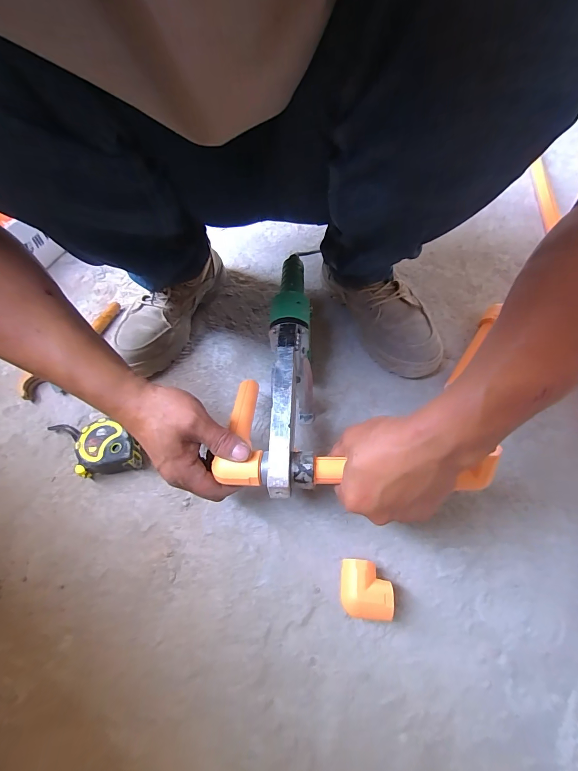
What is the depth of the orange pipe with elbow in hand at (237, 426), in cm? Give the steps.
Endpoints: (243, 380), (239, 486)
Physical size ≈ 11.9 cm
Size in pixels = √((243 - 239)² + (486 - 380)²) = 106 px
Focal length ≈ 340 px
Depth = focal length × physical size / size in pixels = 340 × 11.9 / 106 = 38.2 cm
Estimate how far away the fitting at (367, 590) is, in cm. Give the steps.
Endpoints: (367, 560), (367, 620)
Physical size ≈ 6.1 cm
Size in pixels = 620 - 560 = 60 px
Depth = focal length × physical size / size in pixels = 340 × 6.1 / 60 = 34.6 cm
